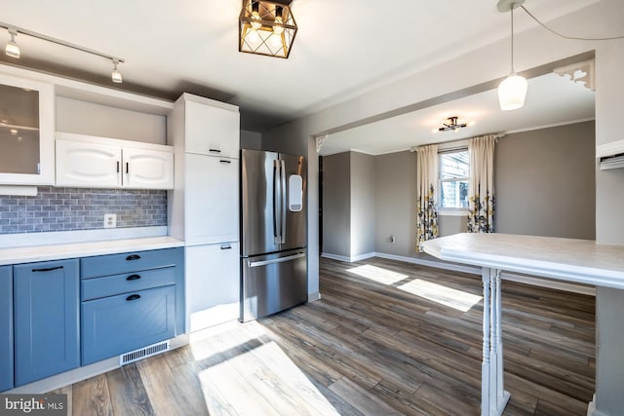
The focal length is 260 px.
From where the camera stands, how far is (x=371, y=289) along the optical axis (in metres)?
3.71

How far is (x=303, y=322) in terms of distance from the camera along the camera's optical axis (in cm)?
269

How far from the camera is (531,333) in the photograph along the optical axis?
246 cm

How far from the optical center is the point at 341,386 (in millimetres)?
1753

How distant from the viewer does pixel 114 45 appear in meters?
1.79

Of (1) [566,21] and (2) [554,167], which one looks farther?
(2) [554,167]

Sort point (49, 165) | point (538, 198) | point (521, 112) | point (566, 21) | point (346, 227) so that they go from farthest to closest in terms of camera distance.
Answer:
1. point (346, 227)
2. point (538, 198)
3. point (521, 112)
4. point (49, 165)
5. point (566, 21)

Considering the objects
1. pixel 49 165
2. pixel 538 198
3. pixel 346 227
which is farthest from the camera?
pixel 346 227

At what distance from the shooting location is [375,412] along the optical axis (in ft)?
5.03

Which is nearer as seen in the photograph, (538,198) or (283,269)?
(283,269)

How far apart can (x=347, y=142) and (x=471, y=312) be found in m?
3.23

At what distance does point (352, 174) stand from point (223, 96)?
3.25m

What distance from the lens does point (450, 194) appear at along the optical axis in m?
4.81

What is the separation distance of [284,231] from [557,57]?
8.14 feet

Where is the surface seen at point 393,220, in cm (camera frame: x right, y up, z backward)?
(177, -28, -556)

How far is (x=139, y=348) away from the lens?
2041mm

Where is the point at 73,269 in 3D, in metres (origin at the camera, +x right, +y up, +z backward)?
(-1.65, -0.43, -1.78)

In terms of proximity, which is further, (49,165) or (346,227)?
(346,227)

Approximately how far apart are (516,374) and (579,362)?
23.8 inches

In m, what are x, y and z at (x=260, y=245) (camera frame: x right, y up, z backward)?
(-0.54, -0.39, -2.71)

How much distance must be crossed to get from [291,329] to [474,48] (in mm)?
2801

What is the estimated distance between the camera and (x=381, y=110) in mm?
2393

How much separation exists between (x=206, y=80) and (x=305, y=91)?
3.03 ft
